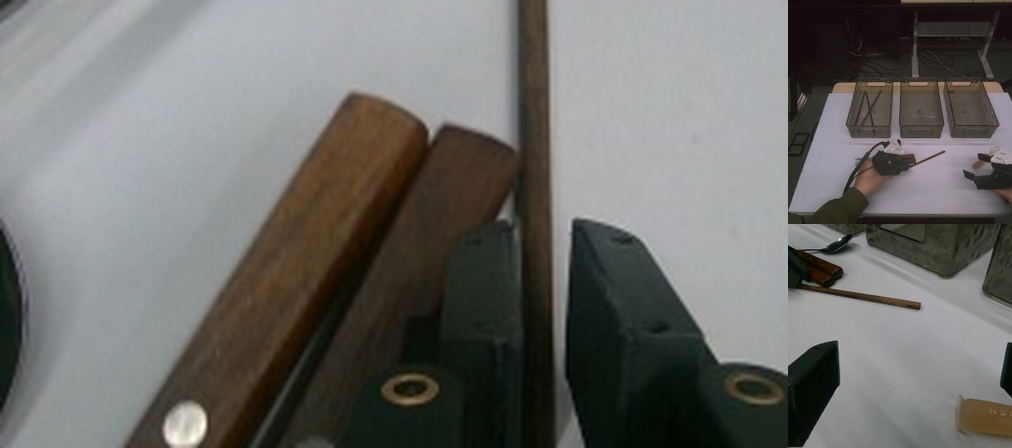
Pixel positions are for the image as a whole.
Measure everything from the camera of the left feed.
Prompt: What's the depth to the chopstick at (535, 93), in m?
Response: 0.137 m

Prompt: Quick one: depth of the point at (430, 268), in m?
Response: 0.109 m

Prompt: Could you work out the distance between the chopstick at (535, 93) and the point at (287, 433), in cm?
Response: 8.1 cm

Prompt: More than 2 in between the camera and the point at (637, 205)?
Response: Yes

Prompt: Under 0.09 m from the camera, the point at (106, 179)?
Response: No

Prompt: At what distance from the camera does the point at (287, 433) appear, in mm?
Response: 97 mm

